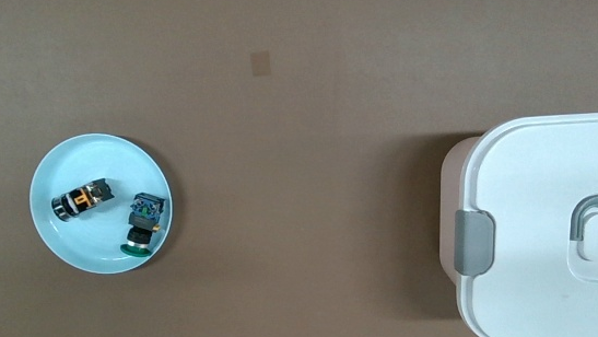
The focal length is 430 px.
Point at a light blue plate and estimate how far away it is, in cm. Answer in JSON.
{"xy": [85, 242], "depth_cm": 57.0}
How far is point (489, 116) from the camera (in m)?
0.54
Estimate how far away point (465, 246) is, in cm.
41.2
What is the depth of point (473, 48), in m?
0.53
